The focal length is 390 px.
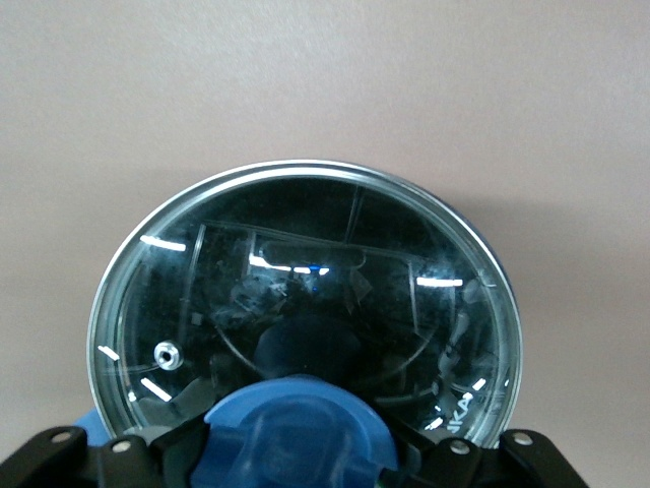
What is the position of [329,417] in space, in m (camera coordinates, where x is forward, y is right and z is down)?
(0.117, 0.000, 0.050)

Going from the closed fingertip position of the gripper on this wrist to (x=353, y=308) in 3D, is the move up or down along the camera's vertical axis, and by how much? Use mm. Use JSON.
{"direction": "up", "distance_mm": 37}

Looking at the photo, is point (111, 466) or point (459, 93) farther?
point (459, 93)

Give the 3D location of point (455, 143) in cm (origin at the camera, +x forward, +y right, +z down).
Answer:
(22.3, 7.2, -5.9)

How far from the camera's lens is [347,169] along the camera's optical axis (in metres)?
0.150

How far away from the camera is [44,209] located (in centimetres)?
23.5

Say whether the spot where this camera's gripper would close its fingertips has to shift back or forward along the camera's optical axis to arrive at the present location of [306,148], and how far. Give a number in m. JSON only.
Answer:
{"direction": "forward", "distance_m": 0.059}

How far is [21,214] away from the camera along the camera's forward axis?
0.772 feet

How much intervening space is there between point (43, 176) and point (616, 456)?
435 millimetres

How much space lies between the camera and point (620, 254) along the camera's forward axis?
24.3cm

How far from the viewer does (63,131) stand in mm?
221

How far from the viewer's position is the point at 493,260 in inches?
6.28

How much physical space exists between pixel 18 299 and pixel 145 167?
0.417ft

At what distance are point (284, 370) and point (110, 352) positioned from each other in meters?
0.071

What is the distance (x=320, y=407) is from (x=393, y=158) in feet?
0.497

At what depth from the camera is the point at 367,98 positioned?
0.215 m

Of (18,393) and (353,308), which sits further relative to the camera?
(18,393)

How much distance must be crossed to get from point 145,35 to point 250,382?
0.611ft

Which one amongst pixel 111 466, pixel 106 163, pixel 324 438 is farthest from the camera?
pixel 106 163

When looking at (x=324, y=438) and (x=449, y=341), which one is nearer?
(x=324, y=438)

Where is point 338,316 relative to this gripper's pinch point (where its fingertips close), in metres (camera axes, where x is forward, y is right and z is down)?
(0.004, 0.015, -0.033)

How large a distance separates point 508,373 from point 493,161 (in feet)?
0.397

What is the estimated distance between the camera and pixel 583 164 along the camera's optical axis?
0.226 metres

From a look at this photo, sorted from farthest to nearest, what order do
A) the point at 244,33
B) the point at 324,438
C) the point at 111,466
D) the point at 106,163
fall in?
the point at 106,163
the point at 244,33
the point at 324,438
the point at 111,466

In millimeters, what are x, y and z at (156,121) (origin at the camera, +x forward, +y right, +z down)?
(219, -96, -71)

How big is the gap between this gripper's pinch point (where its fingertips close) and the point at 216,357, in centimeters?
4.0

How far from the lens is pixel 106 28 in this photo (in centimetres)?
20.5
